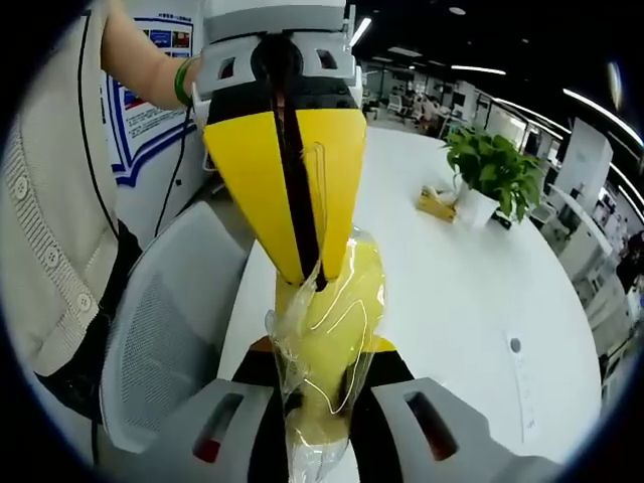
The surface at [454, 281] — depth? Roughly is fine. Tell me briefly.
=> The surface at [454, 281] lies at roughly 42cm from the camera.
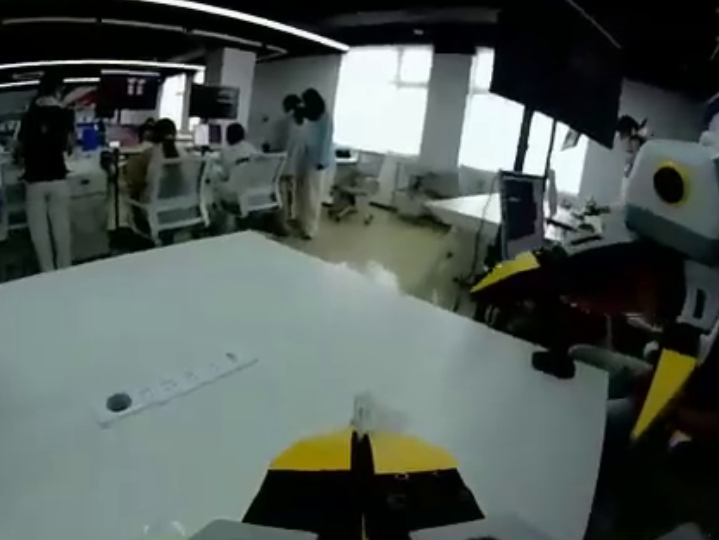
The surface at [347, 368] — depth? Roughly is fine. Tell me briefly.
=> The surface at [347, 368] lies at roughly 61cm from the camera.
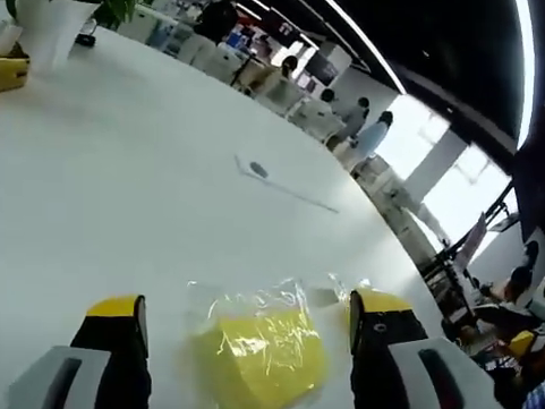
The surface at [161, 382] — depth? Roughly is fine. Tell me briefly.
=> The surface at [161, 382] lies at roughly 11cm from the camera.
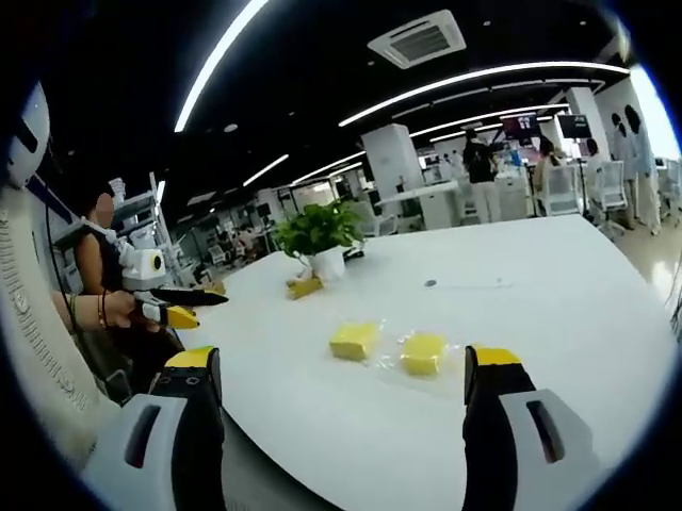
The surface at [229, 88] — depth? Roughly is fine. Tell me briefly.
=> The surface at [229, 88] lies at roughly 191cm from the camera.
